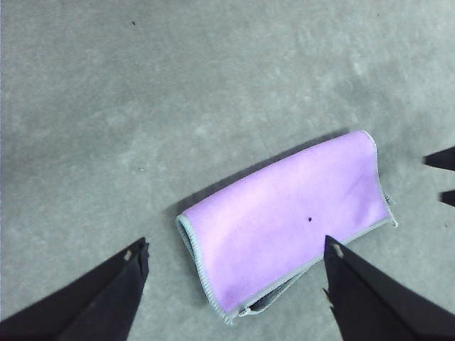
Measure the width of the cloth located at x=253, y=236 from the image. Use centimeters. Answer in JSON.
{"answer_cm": 11.3}
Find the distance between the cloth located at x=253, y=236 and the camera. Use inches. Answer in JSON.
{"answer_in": 11.9}
